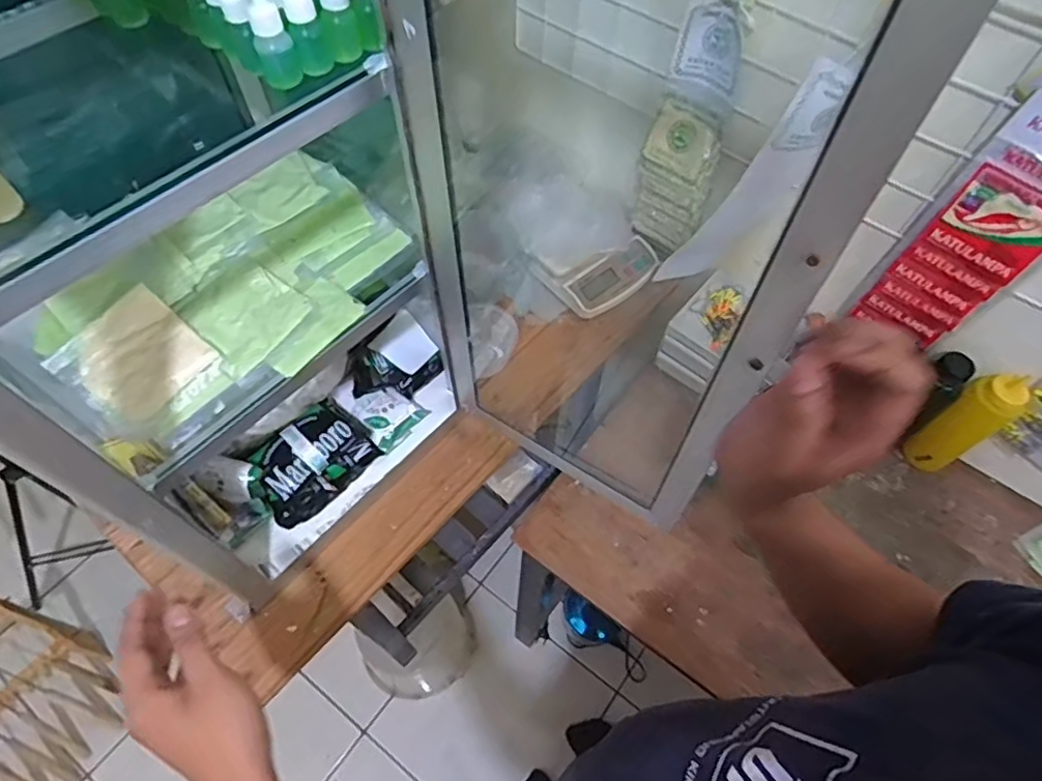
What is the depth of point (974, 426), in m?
0.779
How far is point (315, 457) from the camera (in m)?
0.656
